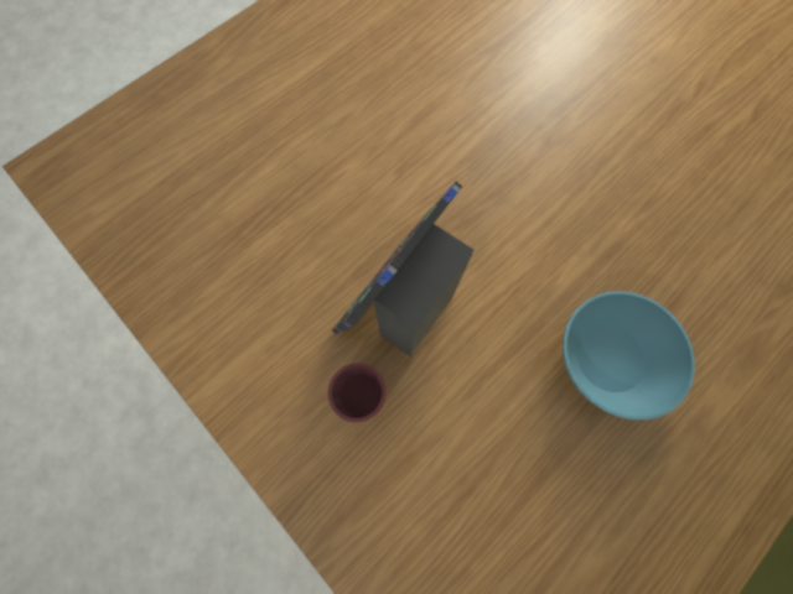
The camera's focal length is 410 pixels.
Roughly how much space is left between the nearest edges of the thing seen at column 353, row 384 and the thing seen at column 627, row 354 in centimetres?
19.4
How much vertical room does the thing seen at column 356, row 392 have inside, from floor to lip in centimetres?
5.0
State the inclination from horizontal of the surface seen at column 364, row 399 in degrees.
0
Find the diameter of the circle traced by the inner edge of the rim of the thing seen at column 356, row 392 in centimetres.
5.1
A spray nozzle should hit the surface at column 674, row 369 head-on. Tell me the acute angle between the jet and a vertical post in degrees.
57
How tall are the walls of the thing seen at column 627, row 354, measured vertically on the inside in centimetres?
3.8
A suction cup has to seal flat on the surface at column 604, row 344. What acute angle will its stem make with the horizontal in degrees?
90
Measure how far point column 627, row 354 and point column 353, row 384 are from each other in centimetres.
32.0
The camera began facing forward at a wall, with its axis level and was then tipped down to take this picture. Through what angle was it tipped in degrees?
73
